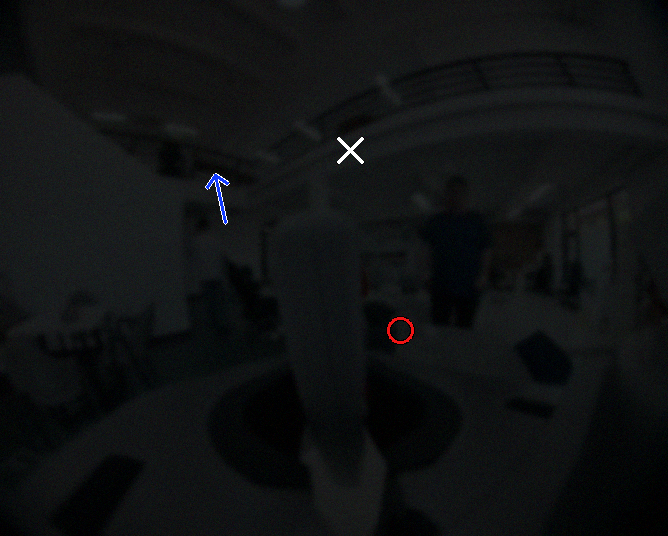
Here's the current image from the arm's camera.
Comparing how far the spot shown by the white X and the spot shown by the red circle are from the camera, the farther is the spot shown by the white X.
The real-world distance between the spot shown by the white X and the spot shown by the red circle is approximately 2.55m.
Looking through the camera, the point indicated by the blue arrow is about 3.86m away.
